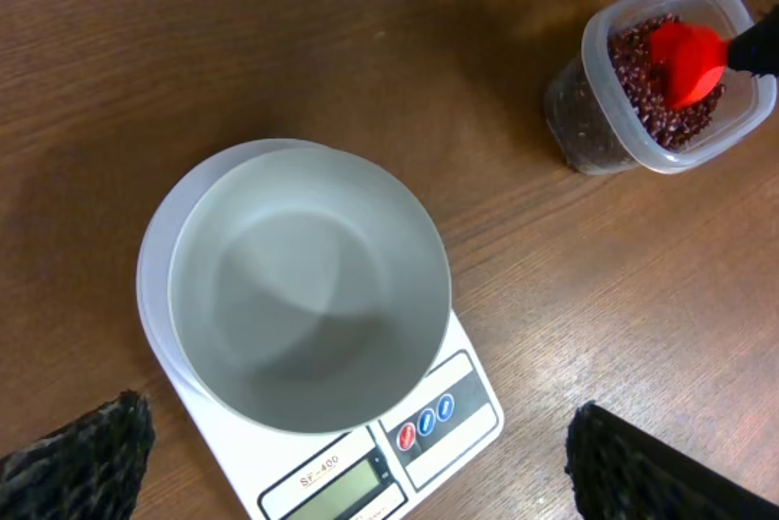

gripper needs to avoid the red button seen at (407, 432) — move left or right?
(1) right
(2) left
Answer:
(2)
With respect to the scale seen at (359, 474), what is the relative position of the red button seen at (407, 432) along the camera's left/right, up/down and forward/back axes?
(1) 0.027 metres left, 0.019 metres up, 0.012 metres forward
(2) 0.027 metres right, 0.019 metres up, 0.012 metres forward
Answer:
(2)
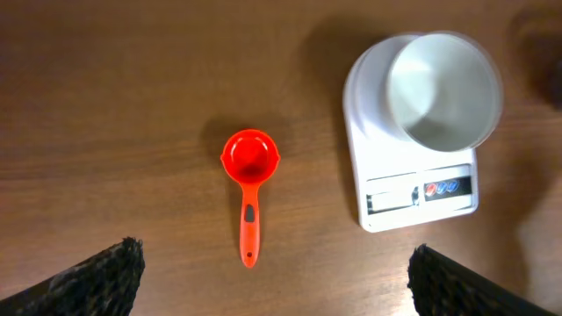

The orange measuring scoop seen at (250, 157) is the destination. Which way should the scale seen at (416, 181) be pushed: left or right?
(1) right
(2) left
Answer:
(2)
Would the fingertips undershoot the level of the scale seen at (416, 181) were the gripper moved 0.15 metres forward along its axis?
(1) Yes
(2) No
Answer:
(1)
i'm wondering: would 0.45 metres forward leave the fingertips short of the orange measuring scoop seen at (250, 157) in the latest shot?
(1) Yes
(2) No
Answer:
(2)
